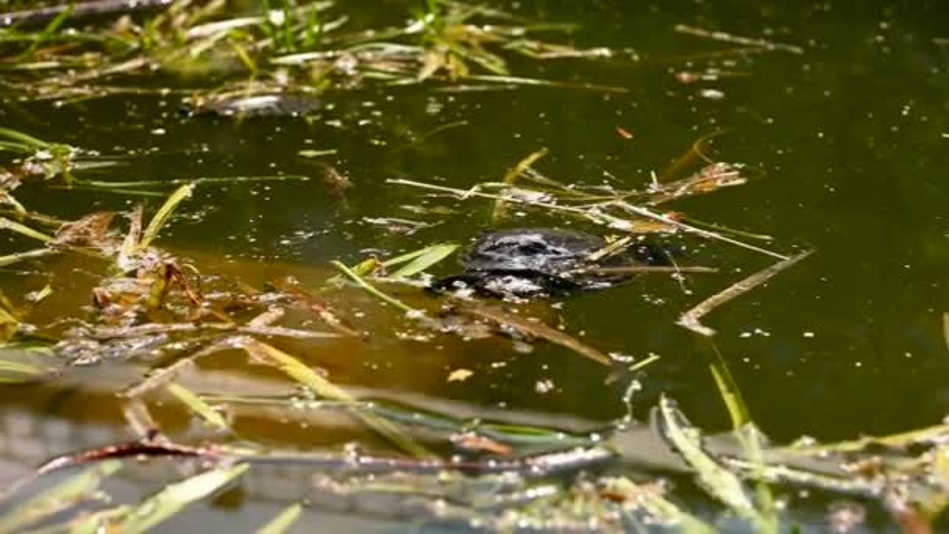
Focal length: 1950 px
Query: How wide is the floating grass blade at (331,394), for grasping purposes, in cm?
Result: 0.7 centimetres
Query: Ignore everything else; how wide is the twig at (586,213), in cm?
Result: 0.4 centimetres
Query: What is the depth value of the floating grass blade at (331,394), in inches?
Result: 37.7 inches
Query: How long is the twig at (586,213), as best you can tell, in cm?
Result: 24.6 centimetres
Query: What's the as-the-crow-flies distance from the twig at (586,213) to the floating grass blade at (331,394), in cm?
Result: 28.0 centimetres
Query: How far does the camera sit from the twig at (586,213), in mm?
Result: 1183 millimetres
